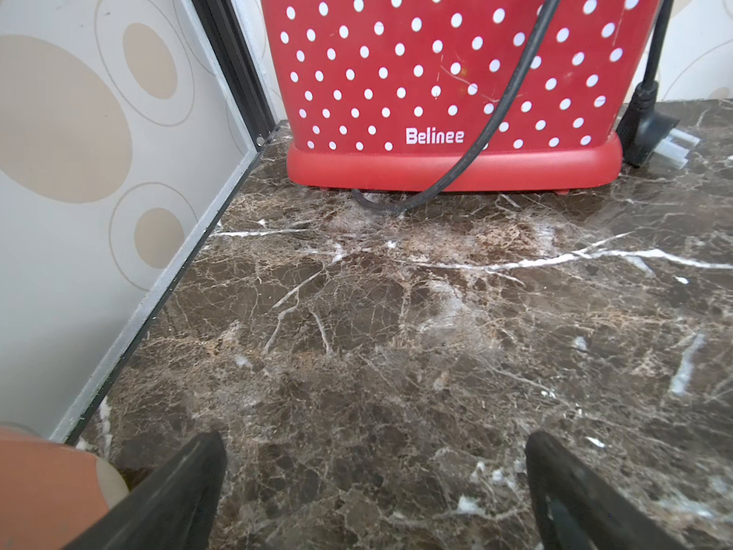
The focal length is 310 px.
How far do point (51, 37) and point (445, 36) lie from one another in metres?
0.282

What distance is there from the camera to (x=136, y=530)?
0.209 feet

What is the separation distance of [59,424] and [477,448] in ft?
1.000

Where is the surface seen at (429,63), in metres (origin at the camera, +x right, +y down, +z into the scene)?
(0.041, -0.130, 0.201)

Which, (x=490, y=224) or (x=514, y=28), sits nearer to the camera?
(x=514, y=28)

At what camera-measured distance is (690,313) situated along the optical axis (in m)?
0.178

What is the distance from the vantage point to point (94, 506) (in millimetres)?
135

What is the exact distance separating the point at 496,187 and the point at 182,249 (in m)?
0.326

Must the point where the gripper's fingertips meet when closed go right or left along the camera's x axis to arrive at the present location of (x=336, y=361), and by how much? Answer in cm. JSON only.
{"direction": "left", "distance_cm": 2.1}

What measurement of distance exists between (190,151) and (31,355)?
9.00 inches

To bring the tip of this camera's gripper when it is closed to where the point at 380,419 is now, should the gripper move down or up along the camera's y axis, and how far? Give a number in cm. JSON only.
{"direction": "down", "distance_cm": 2.4}

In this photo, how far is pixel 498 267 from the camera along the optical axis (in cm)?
21.7

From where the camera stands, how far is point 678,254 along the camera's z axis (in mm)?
202

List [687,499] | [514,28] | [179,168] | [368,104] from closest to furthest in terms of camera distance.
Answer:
[687,499] < [514,28] < [368,104] < [179,168]

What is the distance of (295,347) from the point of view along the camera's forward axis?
0.672 feet

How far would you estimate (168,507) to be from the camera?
0.240 feet

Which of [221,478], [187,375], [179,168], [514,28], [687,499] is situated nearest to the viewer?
[221,478]

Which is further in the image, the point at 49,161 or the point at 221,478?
the point at 49,161

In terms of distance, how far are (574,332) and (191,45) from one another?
45.1cm

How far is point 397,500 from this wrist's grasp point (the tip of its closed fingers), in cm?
7.4

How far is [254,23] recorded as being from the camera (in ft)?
1.186

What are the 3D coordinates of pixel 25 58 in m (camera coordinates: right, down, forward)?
(-0.234, -0.139, 0.215)

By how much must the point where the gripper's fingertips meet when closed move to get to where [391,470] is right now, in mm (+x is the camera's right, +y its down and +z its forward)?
(11, 42, 60)

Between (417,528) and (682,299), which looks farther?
(682,299)

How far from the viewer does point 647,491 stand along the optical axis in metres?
0.135

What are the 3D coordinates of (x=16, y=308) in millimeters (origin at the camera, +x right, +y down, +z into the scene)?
(-240, 22, 215)

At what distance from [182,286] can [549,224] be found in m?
0.294
